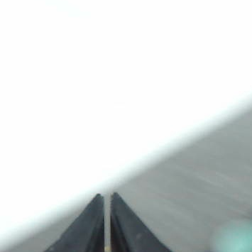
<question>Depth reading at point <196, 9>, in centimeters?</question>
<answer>92.0 centimeters.</answer>
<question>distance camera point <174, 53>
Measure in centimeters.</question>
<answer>92.1 centimeters.</answer>
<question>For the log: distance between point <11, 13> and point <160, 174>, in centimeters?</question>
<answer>53.0 centimeters.</answer>
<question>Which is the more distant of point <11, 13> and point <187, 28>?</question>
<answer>Point <187, 28>.</answer>
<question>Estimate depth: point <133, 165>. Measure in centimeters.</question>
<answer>91.7 centimeters.</answer>
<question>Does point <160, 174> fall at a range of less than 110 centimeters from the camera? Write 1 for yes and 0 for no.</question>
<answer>1</answer>
